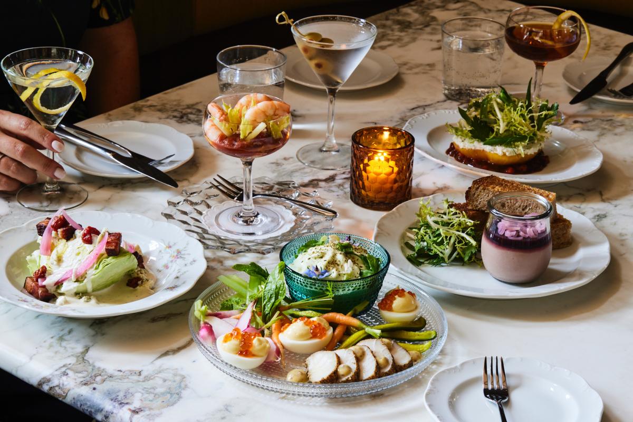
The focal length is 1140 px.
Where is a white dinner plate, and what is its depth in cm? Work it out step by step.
Pixel: (476, 277)
Edge pixels: (373, 239), (605, 267)
Span in pixels = sqrt((605 - 373)**2 + (267 - 239)**2) = 234 px
Actual span ~ 26.6 cm
Depth = focal length * actual span / span in pixels = 1140 * 26.6 / 234 = 129.6 cm
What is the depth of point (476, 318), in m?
1.231
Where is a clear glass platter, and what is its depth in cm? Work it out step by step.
Pixel: (295, 361)
Edge pixels: (206, 357), (446, 339)
Span in pixels = sqrt((446 - 206)**2 + (357 - 339)**2) = 241 px
Actual span ~ 23.6 cm
Depth = focal length * actual span / span in pixels = 1140 * 23.6 / 241 = 111.6 cm
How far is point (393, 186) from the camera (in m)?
1.431
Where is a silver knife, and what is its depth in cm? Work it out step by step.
Pixel: (118, 158)
Edge pixels: (55, 129), (176, 183)
Span in pixels = sqrt((176 - 55)**2 + (183 - 129)**2) = 133 px
Actual span ~ 17.2 cm
Depth = focal length * actual span / span in pixels = 1140 * 17.2 / 133 = 147.4 cm
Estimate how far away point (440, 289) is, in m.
1.235
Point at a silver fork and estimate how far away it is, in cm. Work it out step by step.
Pixel: (239, 196)
Edge pixels: (211, 183), (338, 213)
Span in pixels = sqrt((338 - 211)**2 + (213 - 183)**2) = 130 px
Actual span ~ 16.5 cm
Depth = focal length * actual span / span in pixels = 1140 * 16.5 / 130 = 144.7 cm
